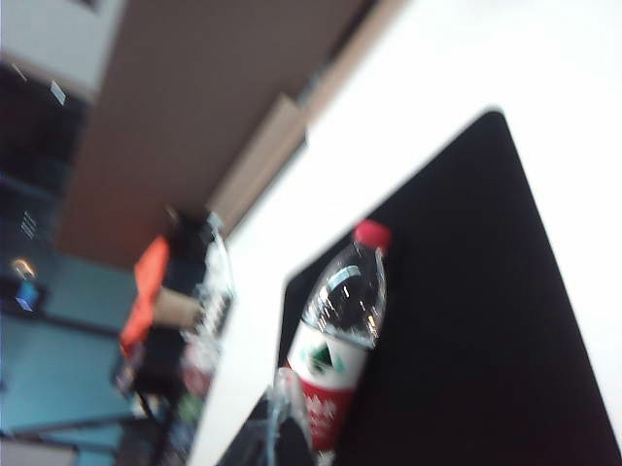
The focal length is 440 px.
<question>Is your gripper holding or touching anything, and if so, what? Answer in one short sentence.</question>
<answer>The tip of your gripper appears to be at the lower part of the bottle, but it's not clear whether it is gripping it.</answer>
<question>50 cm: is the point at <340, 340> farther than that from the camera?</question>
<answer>No</answer>
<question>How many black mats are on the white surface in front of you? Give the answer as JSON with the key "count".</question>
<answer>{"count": 1}</answer>
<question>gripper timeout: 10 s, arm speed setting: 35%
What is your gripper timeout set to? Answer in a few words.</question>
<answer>10 seconds</answer>
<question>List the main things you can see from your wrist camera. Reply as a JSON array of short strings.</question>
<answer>["clear plastic bottle with a red cap", "black mat", "white tabletop", "brown panel", "blurry orange item"]</answer>
